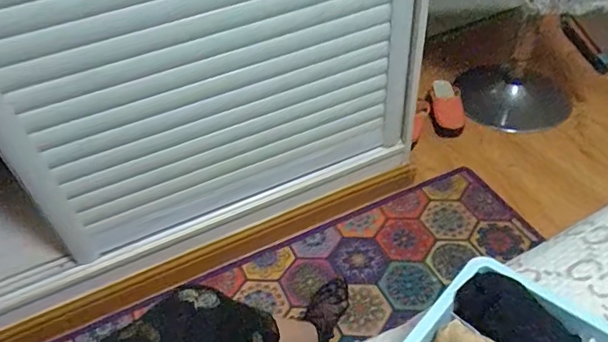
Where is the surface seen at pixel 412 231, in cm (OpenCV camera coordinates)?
(26.8, 14.8, 117.5)

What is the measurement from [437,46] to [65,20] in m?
1.276

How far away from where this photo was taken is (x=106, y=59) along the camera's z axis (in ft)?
2.517

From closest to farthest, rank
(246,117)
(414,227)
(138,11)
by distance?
(138,11) → (246,117) → (414,227)

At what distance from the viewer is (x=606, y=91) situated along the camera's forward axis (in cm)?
137.9

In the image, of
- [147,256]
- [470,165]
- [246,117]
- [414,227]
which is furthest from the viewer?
[470,165]

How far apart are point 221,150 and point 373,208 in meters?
0.442

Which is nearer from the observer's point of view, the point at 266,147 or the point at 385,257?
the point at 266,147

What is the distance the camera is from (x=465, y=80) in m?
1.536

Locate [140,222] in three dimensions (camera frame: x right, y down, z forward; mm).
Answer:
(-345, 108, 1006)

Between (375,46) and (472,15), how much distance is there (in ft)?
2.685

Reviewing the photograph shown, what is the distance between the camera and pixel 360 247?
3.798 feet

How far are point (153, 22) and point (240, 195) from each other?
439 mm

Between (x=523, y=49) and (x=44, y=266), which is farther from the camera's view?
(x=523, y=49)

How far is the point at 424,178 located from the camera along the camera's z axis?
4.200 feet

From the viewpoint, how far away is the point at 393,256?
3.746 feet

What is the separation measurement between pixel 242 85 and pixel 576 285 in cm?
62.3

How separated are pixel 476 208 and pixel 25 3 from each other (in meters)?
1.044

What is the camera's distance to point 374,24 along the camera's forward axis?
0.946 meters

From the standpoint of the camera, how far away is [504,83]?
4.753 ft

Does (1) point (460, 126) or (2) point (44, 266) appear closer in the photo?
(2) point (44, 266)

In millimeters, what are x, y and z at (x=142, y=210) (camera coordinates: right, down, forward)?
(-336, 83, 996)

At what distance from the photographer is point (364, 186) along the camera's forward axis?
1205mm
